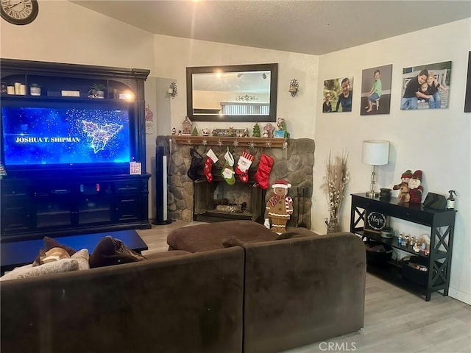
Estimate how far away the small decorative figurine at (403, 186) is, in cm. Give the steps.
Opposite edges: (408, 169), (404, 202)
Real size ≈ 31.5 cm
Size in pixels = √((408 − 404)² + (202 − 169)²) = 33 px
Focal length ≈ 350 px
Depth = focal length × real size ÷ size in pixels = 350 × 31.5 ÷ 33 = 334.1 cm
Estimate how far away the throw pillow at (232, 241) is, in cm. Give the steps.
Opposite edges: (222, 245), (244, 243)
Real size ≈ 13.5 cm
Size in pixels = √((244 − 222)² + (245 − 243)²) = 22 px
Depth = focal length × real size ÷ size in pixels = 350 × 13.5 ÷ 22 = 214.8 cm
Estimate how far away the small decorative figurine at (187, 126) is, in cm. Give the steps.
Opposite edges: (186, 115), (186, 134)
Real size ≈ 28.7 cm
Size in pixels = 134 − 115 = 19 px
Depth = focal length × real size ÷ size in pixels = 350 × 28.7 ÷ 19 = 528.7 cm
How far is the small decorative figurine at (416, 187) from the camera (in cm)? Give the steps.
Opposite edges: (415, 170), (417, 204)
Real size ≈ 31.3 cm
Size in pixels = √((417 − 415)² + (204 − 170)²) = 34 px
Depth = focal length × real size ÷ size in pixels = 350 × 31.3 ÷ 34 = 322.2 cm
